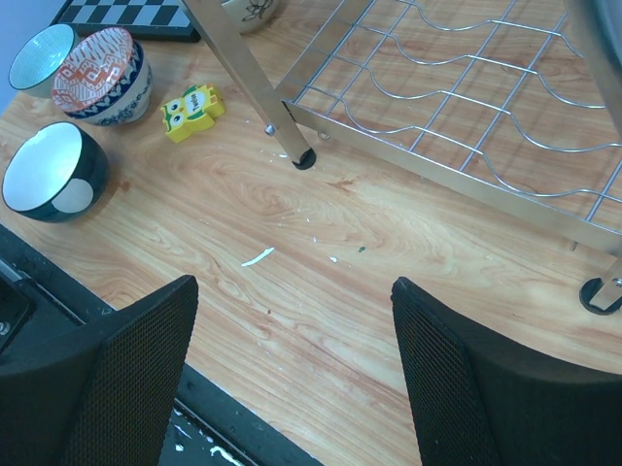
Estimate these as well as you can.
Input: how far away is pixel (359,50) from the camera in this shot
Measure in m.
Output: 0.43
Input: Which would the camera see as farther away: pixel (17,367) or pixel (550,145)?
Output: pixel (550,145)
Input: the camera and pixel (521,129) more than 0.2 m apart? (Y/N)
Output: Y
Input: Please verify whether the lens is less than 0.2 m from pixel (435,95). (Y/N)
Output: N
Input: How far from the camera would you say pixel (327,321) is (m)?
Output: 0.33
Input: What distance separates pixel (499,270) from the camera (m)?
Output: 0.30
